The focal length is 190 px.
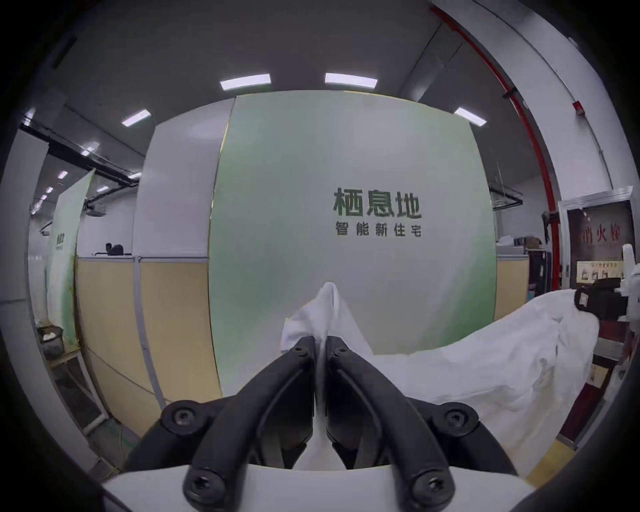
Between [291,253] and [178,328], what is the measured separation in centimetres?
51.6

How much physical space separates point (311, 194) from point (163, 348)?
82.9 centimetres

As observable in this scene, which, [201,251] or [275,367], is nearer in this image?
[275,367]

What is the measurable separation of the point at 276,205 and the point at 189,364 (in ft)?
2.227

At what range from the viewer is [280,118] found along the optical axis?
59.2 centimetres

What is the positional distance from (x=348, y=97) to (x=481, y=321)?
1.092m

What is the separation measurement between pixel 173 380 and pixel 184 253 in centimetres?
55.4

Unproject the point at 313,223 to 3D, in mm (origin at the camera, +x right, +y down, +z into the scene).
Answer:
(-22, -101, 577)

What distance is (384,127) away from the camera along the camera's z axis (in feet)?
1.975

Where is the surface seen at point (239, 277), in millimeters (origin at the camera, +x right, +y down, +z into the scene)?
(-253, 64, 559)

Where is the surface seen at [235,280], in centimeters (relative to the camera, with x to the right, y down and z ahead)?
(-26.7, 7.4, 55.7)

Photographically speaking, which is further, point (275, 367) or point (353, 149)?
point (353, 149)

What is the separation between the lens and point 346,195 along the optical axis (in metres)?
0.586

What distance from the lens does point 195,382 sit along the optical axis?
530 millimetres

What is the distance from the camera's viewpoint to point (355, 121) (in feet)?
1.968

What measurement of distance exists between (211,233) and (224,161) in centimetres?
26.9

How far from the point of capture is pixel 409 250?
1.915 ft

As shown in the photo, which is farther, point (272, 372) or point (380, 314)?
point (380, 314)

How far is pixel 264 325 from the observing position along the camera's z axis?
55.3 cm

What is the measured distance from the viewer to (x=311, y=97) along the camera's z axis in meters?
0.600

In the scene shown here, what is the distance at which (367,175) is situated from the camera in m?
0.592
